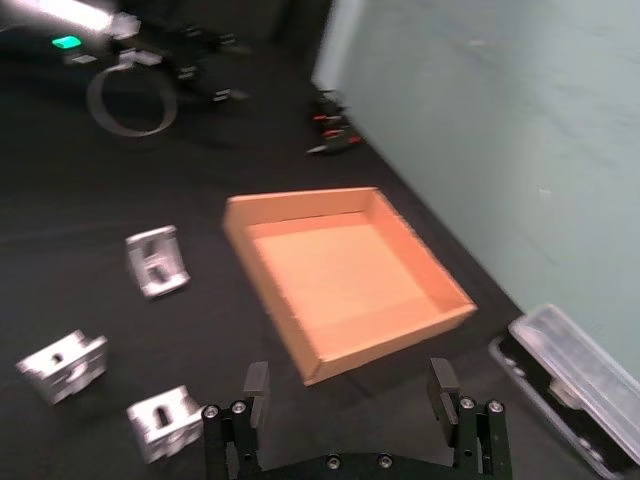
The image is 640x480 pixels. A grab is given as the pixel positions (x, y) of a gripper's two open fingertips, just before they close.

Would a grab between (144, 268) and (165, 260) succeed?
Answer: No

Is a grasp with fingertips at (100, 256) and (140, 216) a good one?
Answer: No

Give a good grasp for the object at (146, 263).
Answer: [[126, 275], [180, 254]]

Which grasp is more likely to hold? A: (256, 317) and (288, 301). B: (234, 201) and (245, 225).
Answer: A

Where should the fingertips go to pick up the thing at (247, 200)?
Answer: [[383, 328], [420, 359]]

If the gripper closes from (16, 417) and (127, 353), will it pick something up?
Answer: Yes

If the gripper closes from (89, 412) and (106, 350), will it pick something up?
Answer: No

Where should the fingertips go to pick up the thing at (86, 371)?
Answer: [[32, 387], [113, 373]]

